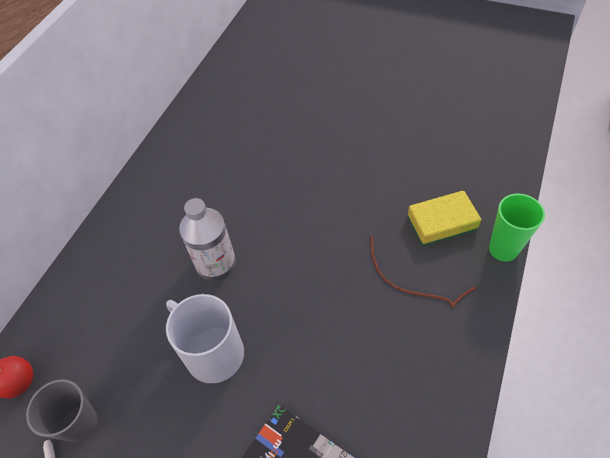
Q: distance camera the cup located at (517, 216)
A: 0.860 meters
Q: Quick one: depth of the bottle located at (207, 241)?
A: 0.801 meters
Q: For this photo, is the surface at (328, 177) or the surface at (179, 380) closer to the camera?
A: The surface at (179, 380)
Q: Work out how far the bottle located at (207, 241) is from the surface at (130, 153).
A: 0.363 meters
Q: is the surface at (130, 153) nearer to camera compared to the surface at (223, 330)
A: No
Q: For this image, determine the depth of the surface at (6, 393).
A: 0.769 meters
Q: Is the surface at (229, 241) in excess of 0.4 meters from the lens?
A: Yes
